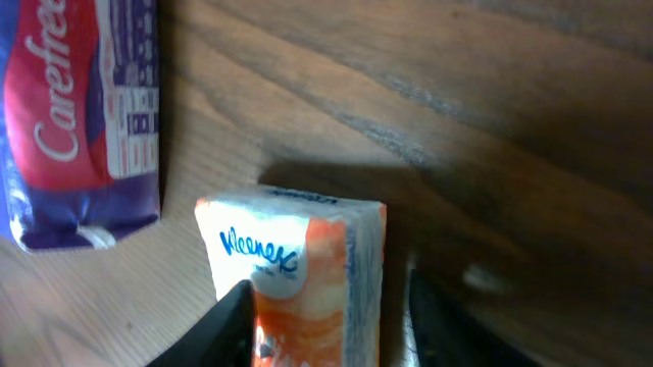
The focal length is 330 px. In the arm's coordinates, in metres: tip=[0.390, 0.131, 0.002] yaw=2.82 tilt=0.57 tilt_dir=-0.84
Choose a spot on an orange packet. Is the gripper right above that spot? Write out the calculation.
Orange packet: at (293, 240)
Spot straight below the gripper: (322, 303)
Offset right in the picture ≈ 0.000 m
Offset up in the picture ≈ 0.023 m
Picture right, in the arm's axes = (cos(yaw), sin(yaw)) = (cos(2.82), sin(2.82)) = (-0.949, 0.316)
Picture up, in the arm's axes = (-sin(yaw), cos(yaw)) = (-0.316, -0.949)
Move = offset right × picture right + offset up × picture up = 0.000 × (-0.949, 0.316) + 0.023 × (-0.316, -0.949) = (-0.007, -0.022) m
Target = tip + move = (0.390, 0.131) + (-0.007, -0.022) = (0.383, 0.109) m
Distance to move = √((-0.007)² + (-0.022)²) = 0.023 m
Lined up (within 0.02 m)? 0.023 ≥ 0.02, so no
